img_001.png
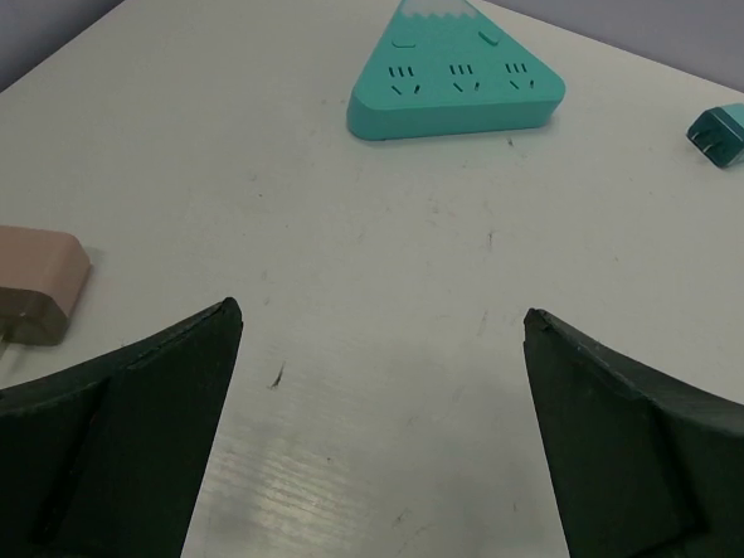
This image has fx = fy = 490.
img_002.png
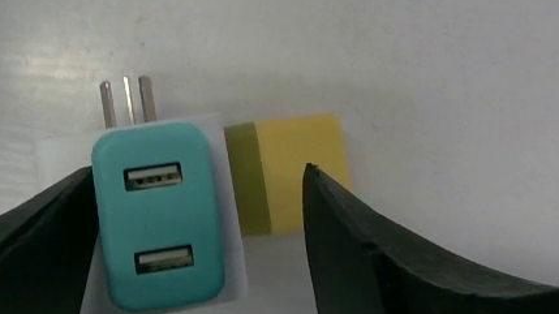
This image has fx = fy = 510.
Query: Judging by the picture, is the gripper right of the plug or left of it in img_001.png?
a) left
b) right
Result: a
